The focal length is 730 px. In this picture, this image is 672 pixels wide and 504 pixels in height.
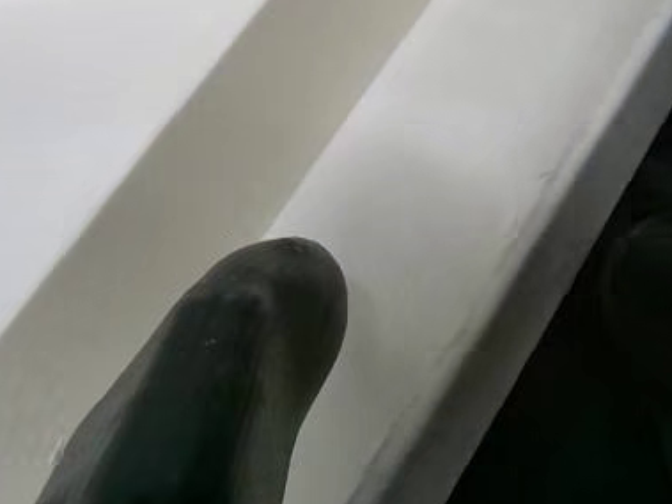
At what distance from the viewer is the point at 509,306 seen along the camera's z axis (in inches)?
3.32

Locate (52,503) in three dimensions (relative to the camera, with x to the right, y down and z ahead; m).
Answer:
(-0.023, 0.020, 0.062)

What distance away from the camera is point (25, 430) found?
0.11 m

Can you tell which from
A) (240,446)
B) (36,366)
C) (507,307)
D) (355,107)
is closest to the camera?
(240,446)

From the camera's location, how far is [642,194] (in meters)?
0.11

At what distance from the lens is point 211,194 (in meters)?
0.13

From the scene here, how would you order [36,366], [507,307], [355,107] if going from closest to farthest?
[507,307] < [36,366] < [355,107]

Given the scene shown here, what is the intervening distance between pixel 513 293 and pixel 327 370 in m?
0.03

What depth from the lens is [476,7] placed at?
151 millimetres

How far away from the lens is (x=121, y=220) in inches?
4.66

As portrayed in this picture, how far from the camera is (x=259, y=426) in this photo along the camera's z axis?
2.64 inches

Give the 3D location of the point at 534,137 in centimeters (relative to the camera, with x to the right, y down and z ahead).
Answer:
(3.6, -2.1, 12.5)

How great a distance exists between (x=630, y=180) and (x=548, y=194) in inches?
1.24

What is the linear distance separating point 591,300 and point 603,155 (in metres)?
0.02

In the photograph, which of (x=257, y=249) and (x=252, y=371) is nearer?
(x=252, y=371)

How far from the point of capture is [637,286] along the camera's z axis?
0.08 m

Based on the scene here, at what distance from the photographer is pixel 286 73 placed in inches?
5.42

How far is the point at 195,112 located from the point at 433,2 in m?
0.06

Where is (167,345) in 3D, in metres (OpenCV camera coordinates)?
(-0.015, 0.009, 0.069)

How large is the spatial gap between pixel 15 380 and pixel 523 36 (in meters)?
0.11

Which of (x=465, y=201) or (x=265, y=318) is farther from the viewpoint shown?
(x=465, y=201)

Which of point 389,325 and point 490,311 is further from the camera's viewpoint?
point 389,325
